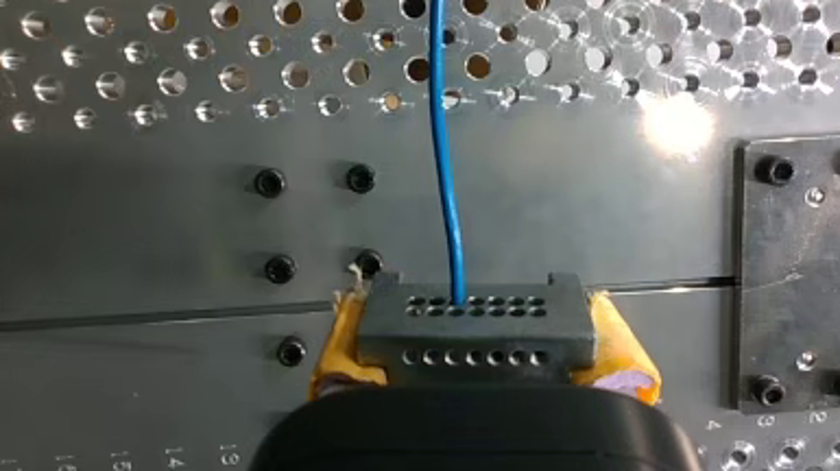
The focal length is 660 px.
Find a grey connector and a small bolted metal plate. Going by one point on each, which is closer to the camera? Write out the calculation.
Grey connector: at (481, 325), depth: about 11.3 cm
Small bolted metal plate: at (810, 275), depth: about 23.1 cm
Compare the depths: 11.3 < 23.1
Closer: grey connector
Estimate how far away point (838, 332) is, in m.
0.236
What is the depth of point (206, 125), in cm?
21.8
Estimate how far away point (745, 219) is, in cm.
22.6
